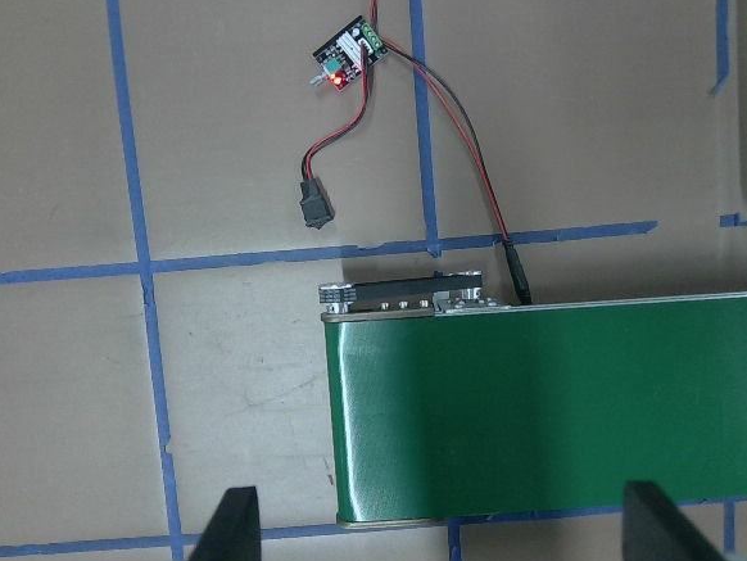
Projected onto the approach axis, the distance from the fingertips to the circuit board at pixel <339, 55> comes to 33.6 cm.
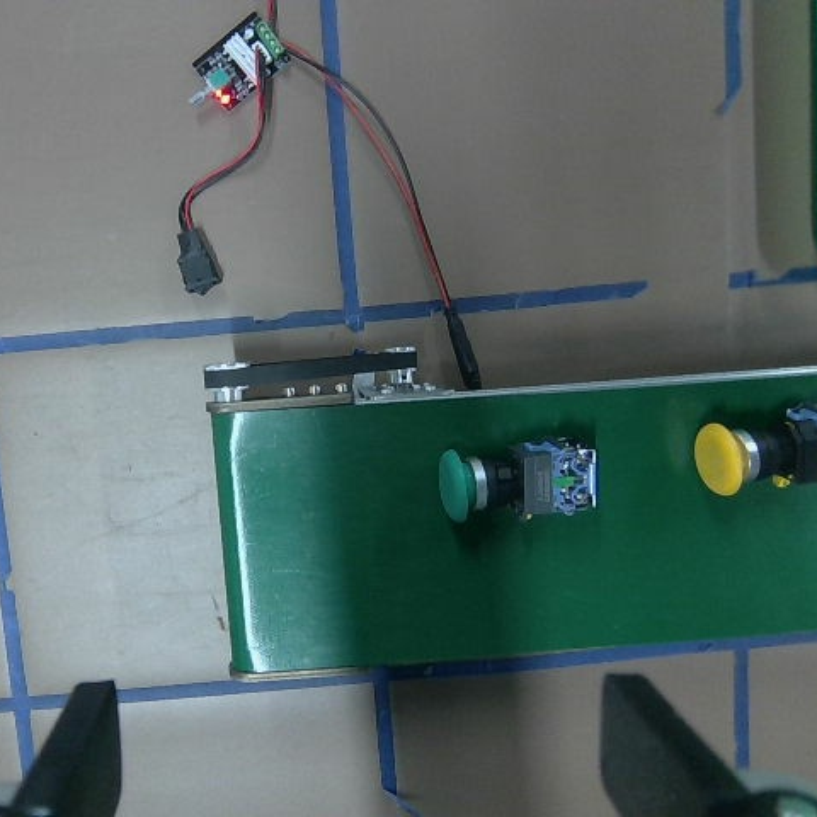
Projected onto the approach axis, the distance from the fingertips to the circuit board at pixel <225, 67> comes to 34.1 cm.
